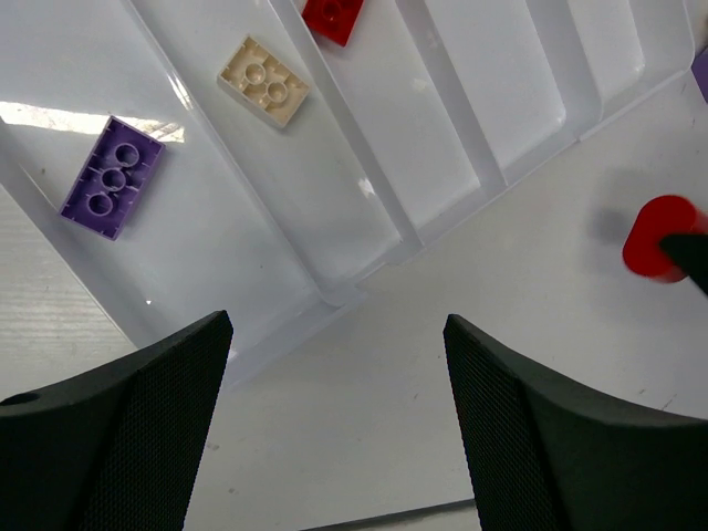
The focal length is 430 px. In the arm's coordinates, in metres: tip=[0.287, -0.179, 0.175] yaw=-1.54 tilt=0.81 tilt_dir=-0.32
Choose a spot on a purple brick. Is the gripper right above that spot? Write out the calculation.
Purple brick: pixel (112, 177)
Where the gripper would land: (267, 263)
Offset right in the image: about -0.091 m
Offset up in the image: about 0.055 m
Image right, in the arm's axes = (cos(yaw), sin(yaw)) = (cos(-1.54), sin(-1.54)) = (0.031, -1.000)
Image up, in the arm's axes = (-sin(yaw), cos(yaw)) = (1.000, 0.031)
Move = offset right * image right + offset up * image up = -0.091 * (0.031, -1.000) + 0.055 * (1.000, 0.031) = (0.052, 0.093) m
Target = tip + move = (0.287, -0.179) + (0.052, 0.093) = (0.339, -0.086) m
Length of the move = sqrt(0.052^2 + 0.093^2) = 0.107 m
Lined up (within 0.02 m)? 0.107 >= 0.02, so no
